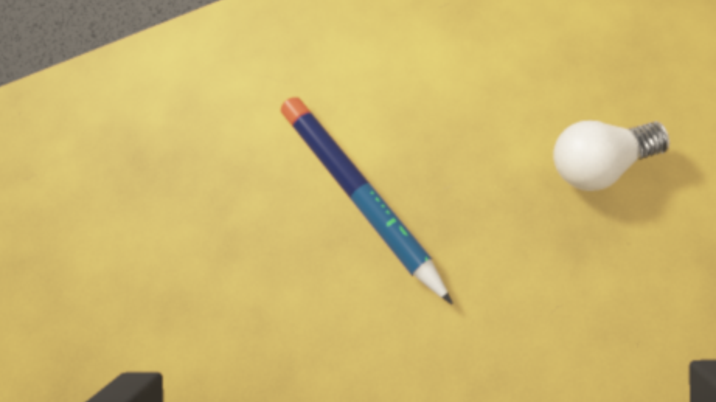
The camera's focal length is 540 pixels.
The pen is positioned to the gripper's left.
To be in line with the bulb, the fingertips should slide 7 centimetres to the right.
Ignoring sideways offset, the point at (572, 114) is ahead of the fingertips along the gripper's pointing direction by 13 centimetres.
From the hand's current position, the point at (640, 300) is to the right.
